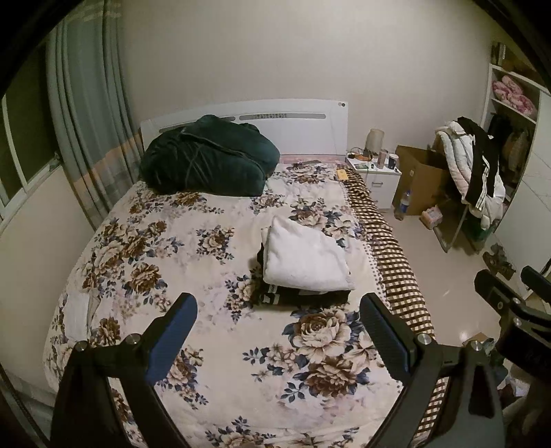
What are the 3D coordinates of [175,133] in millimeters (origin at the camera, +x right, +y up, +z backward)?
(-706, 697, -1239)

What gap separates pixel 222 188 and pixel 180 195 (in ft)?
0.93

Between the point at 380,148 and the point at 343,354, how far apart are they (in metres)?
1.68

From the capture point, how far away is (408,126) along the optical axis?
4.958 feet

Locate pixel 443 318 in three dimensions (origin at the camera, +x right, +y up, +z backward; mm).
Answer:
(1136, -579, -1019)

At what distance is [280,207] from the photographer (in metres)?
1.11

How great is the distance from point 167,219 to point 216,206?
28.3cm

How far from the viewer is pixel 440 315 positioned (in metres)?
1.04

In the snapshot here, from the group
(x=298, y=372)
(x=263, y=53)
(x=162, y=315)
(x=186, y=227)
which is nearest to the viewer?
(x=298, y=372)

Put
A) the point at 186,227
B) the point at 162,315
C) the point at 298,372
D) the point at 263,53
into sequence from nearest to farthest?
the point at 298,372, the point at 162,315, the point at 186,227, the point at 263,53

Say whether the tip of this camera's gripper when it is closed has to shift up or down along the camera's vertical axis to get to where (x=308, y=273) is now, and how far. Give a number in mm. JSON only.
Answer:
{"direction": "down", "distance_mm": 78}

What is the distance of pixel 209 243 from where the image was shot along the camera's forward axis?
0.92 m

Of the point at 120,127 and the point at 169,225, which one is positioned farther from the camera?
the point at 120,127

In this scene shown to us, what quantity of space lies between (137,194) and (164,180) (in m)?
0.31

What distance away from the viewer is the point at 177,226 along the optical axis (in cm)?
100.4

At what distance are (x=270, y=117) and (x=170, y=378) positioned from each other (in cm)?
172.1

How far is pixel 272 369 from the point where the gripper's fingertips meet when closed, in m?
0.55

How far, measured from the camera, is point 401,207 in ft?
5.54

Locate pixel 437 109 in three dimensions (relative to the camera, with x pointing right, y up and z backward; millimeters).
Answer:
(1565, 1205, -1335)

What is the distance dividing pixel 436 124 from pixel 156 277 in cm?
254.4

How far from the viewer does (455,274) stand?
125.9 cm

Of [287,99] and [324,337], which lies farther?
[287,99]

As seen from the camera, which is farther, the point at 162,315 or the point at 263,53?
the point at 263,53

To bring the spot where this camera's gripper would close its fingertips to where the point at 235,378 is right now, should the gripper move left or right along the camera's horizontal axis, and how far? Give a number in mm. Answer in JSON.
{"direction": "left", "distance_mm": 124}

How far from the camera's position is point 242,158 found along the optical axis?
120.5cm

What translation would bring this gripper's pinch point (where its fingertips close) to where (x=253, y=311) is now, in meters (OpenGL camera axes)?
(-0.078, -0.230, -0.557)

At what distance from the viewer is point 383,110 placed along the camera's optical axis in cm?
143.6
